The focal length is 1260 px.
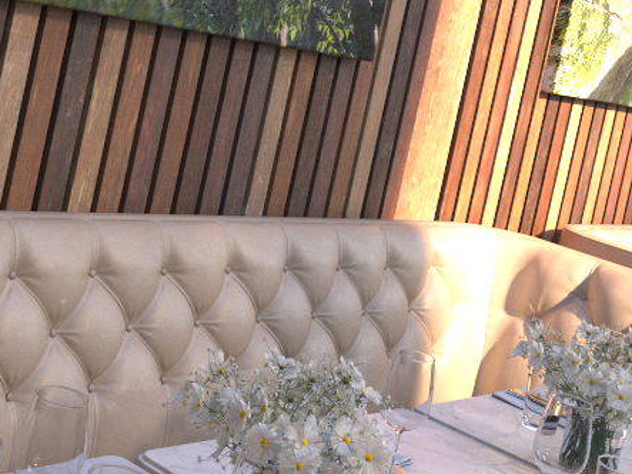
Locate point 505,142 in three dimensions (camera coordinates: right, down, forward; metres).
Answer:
(0.70, -0.35, 4.71)

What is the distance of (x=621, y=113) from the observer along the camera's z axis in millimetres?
5357

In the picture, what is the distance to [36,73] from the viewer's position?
2.98m

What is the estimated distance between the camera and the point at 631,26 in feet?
16.7

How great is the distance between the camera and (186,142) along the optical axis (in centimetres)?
346

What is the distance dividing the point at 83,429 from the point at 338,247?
85.6 inches

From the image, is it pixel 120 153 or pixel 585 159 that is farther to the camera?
pixel 585 159

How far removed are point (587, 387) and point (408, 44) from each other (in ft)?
6.04

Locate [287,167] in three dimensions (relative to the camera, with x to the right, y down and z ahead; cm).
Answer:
(-9, -21, 380)

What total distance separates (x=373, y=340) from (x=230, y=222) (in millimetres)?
661

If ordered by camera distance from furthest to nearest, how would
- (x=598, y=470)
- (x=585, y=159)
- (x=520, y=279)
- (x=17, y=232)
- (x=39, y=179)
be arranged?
(x=585, y=159) > (x=520, y=279) > (x=39, y=179) > (x=17, y=232) > (x=598, y=470)

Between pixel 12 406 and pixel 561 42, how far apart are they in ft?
8.86

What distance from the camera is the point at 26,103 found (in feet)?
9.84

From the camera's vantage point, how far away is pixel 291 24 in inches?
139

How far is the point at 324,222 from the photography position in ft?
12.5

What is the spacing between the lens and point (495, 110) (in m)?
4.60

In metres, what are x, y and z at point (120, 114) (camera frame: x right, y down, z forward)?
(-0.50, -0.31, 3.23)

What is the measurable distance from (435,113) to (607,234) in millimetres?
1160

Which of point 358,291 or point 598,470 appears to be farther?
point 358,291

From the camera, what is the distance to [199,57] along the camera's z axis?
3.39 meters

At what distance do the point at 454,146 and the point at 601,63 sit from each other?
0.91 meters

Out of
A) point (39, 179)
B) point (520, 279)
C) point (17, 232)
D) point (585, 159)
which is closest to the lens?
point (17, 232)

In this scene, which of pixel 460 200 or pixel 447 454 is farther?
pixel 460 200
